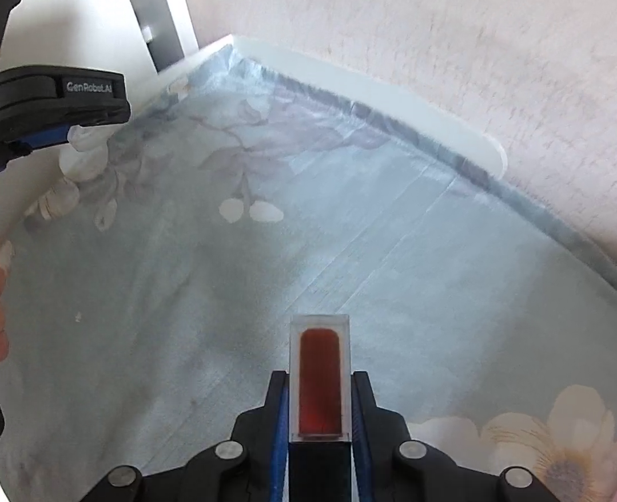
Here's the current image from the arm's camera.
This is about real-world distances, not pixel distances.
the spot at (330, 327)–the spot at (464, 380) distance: 9 centimetres.
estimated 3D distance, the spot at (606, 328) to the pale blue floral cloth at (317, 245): 20 centimetres.
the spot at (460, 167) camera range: 23 centimetres.
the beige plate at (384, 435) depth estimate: Beige plate not visible.
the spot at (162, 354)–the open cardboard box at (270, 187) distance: Not in the image.
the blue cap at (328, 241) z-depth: Not in view.
